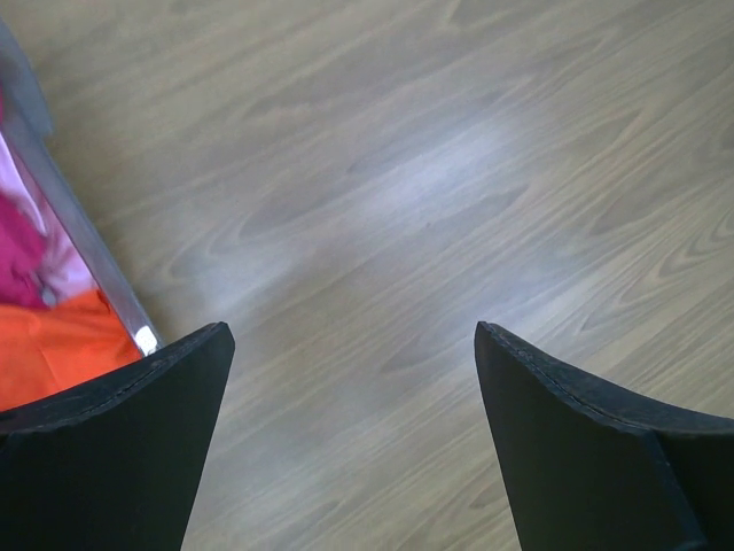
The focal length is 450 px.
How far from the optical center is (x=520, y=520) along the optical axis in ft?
0.35

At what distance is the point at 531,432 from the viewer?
3.90 inches

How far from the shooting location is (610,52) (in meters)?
0.39

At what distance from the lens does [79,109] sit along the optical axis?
314mm

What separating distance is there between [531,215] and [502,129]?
2.98 inches

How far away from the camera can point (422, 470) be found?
356 millimetres

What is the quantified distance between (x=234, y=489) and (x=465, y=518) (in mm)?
184

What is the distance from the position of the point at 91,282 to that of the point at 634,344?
0.43 m

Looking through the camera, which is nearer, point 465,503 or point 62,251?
point 62,251

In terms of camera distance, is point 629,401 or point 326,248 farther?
point 326,248

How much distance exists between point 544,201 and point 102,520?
0.37 m

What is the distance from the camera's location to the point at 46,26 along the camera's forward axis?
31.1 centimetres

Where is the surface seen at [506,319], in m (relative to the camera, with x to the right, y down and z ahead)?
(0.112, 0.031, 0.371)

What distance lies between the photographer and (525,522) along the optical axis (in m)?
0.10

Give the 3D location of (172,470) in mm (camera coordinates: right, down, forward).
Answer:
(-47, 44, 105)

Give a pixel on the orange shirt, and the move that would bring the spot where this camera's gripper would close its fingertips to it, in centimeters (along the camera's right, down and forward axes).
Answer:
(57, 350), offset (-18.3, 2.5, 12.0)

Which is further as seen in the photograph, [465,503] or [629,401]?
[465,503]

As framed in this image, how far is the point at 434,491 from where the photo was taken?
0.36 meters
